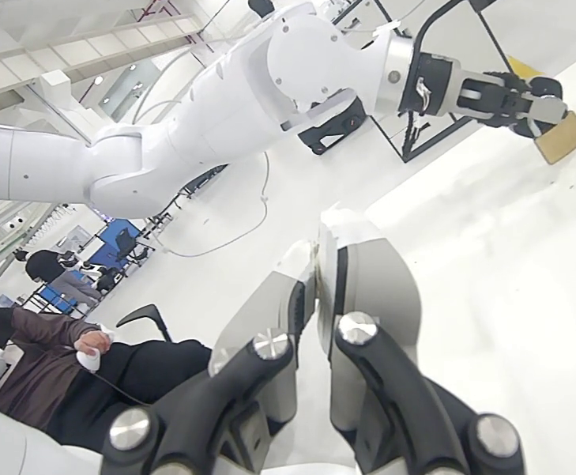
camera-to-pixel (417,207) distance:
50.8 centimetres
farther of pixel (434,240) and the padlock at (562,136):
pixel (434,240)
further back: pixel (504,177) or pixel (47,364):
pixel (47,364)
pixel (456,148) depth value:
53.8 centimetres
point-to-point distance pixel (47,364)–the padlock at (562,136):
140.9 centimetres
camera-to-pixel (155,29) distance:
577.3 centimetres
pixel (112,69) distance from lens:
544.2 centimetres
